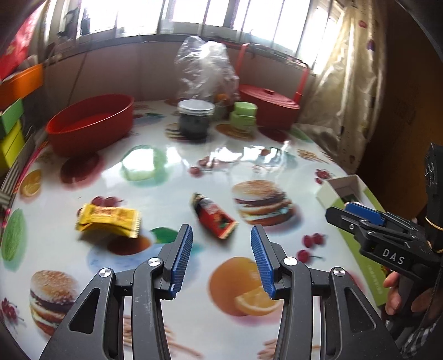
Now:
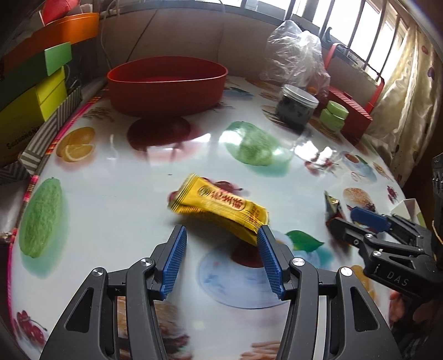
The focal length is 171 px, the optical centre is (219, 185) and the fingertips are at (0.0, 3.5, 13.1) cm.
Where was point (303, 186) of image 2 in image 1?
[181, 189]
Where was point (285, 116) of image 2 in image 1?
[185, 129]
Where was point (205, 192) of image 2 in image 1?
[92, 211]
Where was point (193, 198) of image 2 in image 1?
[87, 218]
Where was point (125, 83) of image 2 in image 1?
[55, 134]
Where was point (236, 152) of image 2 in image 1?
[124, 173]
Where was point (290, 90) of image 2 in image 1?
[182, 106]
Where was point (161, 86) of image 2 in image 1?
[80, 131]
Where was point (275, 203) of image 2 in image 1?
[150, 207]
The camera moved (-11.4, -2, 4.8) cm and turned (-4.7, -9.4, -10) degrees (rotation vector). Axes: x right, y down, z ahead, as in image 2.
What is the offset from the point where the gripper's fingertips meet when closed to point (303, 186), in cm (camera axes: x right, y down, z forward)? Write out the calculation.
Same point in image 1: (181, 189)
Lens distortion: too large to triangulate
Estimated depth: about 18.5 cm
Right of the camera: about 9.9 cm
Down from the camera: about 0.1 cm
Offset = (right, down, depth) - fingertips = (9.9, 0.1, 18.5) - (0.0, 3.5, 13.1) = (9.9, -3.4, 5.4) cm
Would closing now pinch that exact spot? no
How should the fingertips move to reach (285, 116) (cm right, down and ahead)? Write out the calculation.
Same point in image 1: (185, 129)
Lens distortion: too large to triangulate
Estimated depth: about 27.1 cm
Right of the camera: about 11.7 cm
Down from the camera: about -12.5 cm
Offset = (right, down, depth) - fingertips = (11.7, -12.5, 27.1) - (0.0, 3.5, 13.1) = (11.7, -16.0, 14.0) cm
Would closing now pinch that exact spot? no
